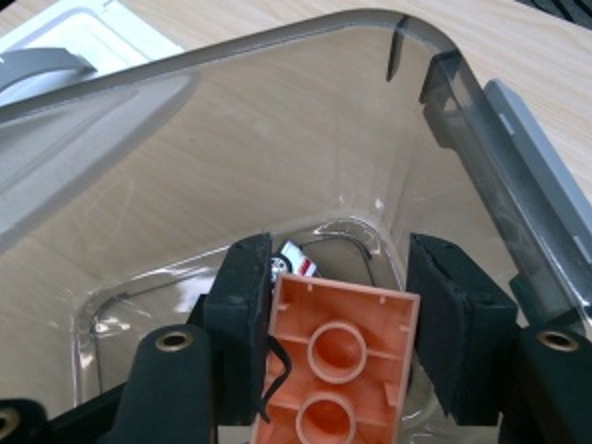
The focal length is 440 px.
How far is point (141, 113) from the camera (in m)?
0.179
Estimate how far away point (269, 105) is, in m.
0.193
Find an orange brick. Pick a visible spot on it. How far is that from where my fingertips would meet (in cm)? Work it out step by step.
Where the fingertips would meet: at (337, 265), depth ~ 11.2 cm
Orange brick: at (335, 385), depth ~ 9.3 cm
Forward = object depth - fingertip depth = 9.3 - 11.2 = -1.9 cm
Right of the fingertips ~ -0.2 cm
Down from the fingertips ~ 2.5 cm
Total distance = sqrt(forward**2 + right**2 + down**2) = sqrt((-1.9)**2 + (-0.2)**2 + 2.5**2) = 3.1 cm
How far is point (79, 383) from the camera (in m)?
0.246
